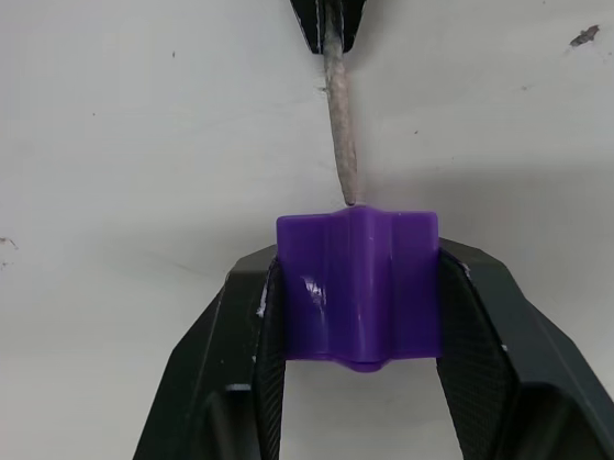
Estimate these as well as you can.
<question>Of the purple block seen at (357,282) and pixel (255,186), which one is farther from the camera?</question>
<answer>pixel (255,186)</answer>
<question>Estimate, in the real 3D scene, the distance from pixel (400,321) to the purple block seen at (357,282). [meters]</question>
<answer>0.012m</answer>
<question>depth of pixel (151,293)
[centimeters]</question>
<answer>10.9cm</answer>
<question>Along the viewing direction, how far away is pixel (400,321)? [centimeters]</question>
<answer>8.1cm</answer>
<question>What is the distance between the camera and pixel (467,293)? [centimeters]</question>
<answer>6.9cm</answer>
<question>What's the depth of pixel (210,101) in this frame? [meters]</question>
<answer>0.111m</answer>
